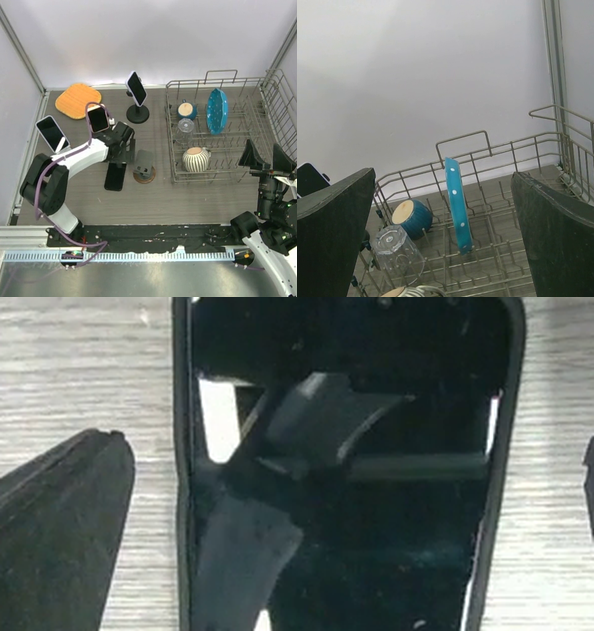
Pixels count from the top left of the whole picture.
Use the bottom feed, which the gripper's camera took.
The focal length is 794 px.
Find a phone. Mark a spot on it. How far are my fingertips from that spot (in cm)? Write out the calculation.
Where the fingertips would meet: pixel (356, 452), depth ≈ 14.9 cm
Phone: pixel (343, 533), depth ≈ 18.7 cm
Ahead = object depth - fingertip depth = 18.7 - 14.9 = 3.8 cm
Right of the fingertips ≈ -0.4 cm
Down from the fingertips ≈ 2.4 cm
Distance = √(ahead² + right² + down²) = √(3.8² + (-0.4)² + 2.4²) = 4.5 cm
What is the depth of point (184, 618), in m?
0.20
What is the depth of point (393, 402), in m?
0.17
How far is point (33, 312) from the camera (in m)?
0.18
